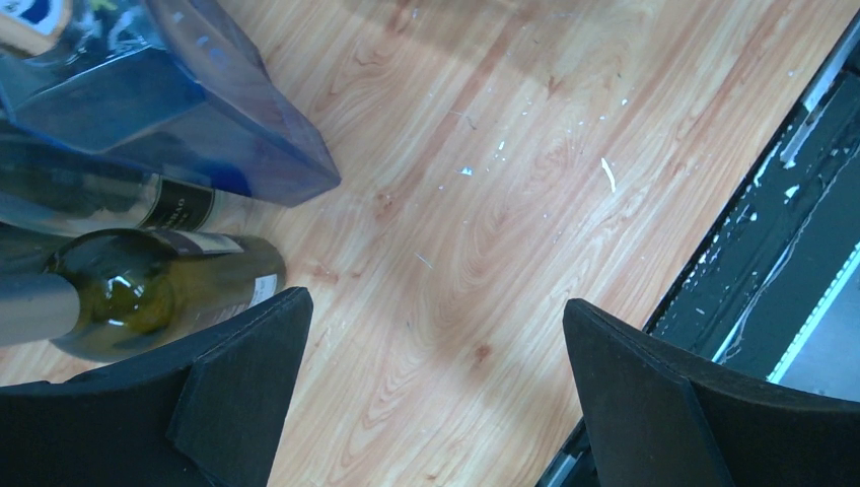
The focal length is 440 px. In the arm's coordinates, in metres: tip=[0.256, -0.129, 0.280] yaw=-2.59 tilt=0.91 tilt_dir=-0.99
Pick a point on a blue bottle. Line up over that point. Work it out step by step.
Blue bottle: pixel (204, 121)
Spot straight below the gripper: (446, 277)
Error right in the picture ≈ -0.103 m
Error up in the picture ≈ 0.071 m
Picture right, in the arm's axes = (cos(yaw), sin(yaw)) = (cos(-2.59), sin(-2.59)) = (-0.852, -0.524)
Picture up, in the arm's axes = (-sin(yaw), cos(yaw)) = (0.524, -0.852)
Move = error right × picture right + error up × picture up = -0.103 × (-0.852, -0.524) + 0.071 × (0.524, -0.852) = (0.125, -0.007) m
Goal = tip + move = (0.256, -0.129) + (0.125, -0.007) = (0.381, -0.136) m
Distance to move = √(0.125² + (-0.007)²) = 0.125 m
Lined up to begin with (within 0.02 m)? 0.125 ≥ 0.02, so no
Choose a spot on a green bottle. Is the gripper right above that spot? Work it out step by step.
Green bottle: pixel (152, 295)
Spot straight below the gripper: (446, 277)
Error right in the picture ≈ -0.152 m
Error up in the picture ≈ -0.008 m
Picture right, in the arm's axes = (cos(yaw), sin(yaw)) = (cos(-2.59), sin(-2.59)) = (-0.852, -0.524)
Picture up, in the arm's axes = (-sin(yaw), cos(yaw)) = (0.524, -0.852)
Move = error right × picture right + error up × picture up = -0.152 × (-0.852, -0.524) + (-0.008) × (0.524, -0.852) = (0.125, 0.086) m
Goal = tip + move = (0.256, -0.129) + (0.125, 0.086) = (0.381, -0.043) m
Distance to move = √(0.125² + 0.086²) = 0.152 m
Lined up (within 0.02 m)? 0.152 ≥ 0.02, so no
